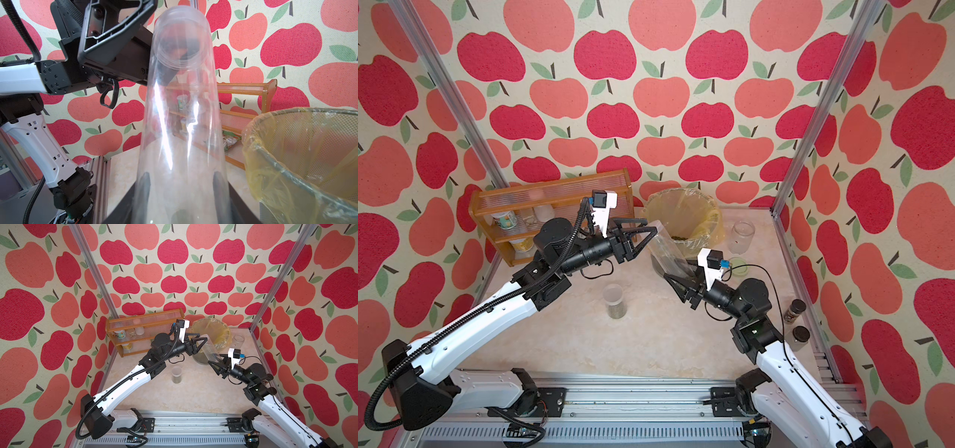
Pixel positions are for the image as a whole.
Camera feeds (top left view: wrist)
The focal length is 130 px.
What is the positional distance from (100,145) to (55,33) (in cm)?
53.7

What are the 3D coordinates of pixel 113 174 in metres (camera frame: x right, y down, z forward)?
(-0.308, 0.285, 0.582)

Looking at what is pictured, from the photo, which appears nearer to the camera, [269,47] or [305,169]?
[305,169]

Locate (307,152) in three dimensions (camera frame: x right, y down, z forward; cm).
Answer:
(29.1, 9.4, 28.6)

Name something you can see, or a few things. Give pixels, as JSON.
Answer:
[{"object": "tall slim jar", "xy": [183, 116]}]

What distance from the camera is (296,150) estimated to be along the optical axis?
0.962ft

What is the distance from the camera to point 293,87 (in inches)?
19.31

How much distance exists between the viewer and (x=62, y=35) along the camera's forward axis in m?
0.18

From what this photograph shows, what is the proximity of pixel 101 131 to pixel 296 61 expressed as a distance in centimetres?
95.0

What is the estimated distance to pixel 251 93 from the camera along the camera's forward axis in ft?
1.20

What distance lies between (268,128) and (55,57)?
82.0 centimetres

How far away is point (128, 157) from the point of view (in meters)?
0.68

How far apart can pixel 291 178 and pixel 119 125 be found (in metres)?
0.77

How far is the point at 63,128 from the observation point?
62.1 cm

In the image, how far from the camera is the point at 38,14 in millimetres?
497

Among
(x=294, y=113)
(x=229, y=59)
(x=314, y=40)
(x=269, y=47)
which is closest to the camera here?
(x=294, y=113)

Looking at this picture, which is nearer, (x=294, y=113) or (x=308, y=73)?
(x=294, y=113)

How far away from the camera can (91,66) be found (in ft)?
0.37
